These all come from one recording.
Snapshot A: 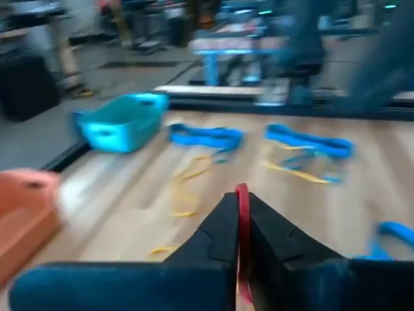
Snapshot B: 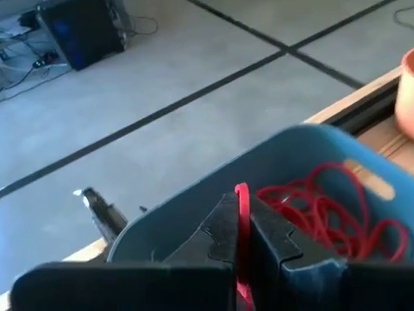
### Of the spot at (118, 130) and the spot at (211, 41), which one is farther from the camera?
spot at (211, 41)

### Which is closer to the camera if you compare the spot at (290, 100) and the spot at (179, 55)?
spot at (290, 100)

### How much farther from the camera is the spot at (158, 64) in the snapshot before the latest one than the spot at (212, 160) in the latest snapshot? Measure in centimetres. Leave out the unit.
313

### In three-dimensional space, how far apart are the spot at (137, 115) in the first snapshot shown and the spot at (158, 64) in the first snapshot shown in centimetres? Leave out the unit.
421

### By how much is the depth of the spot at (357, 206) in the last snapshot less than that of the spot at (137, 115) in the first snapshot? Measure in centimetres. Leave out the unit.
43

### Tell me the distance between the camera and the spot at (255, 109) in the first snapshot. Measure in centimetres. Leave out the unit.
60

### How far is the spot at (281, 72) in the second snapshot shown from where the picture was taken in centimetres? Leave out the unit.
179

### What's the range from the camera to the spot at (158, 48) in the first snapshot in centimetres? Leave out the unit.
537

